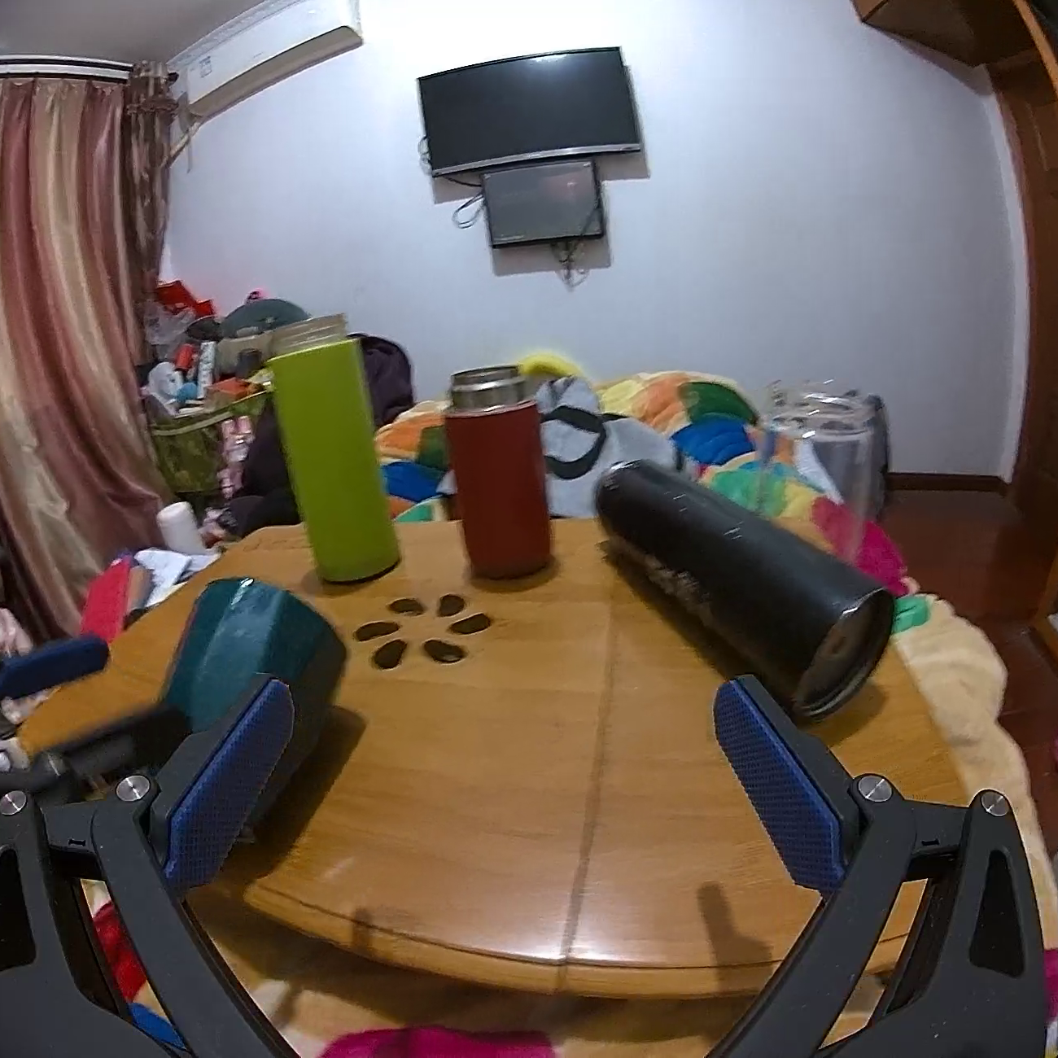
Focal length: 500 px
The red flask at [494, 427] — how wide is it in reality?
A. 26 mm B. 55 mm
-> B. 55 mm
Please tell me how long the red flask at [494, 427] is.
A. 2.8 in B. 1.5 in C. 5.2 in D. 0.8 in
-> C. 5.2 in
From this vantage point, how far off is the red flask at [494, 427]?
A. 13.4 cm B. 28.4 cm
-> B. 28.4 cm
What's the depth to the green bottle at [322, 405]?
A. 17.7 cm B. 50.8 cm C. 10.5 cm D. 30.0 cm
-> D. 30.0 cm
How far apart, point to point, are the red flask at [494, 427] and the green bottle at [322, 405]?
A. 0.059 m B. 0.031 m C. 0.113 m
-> C. 0.113 m
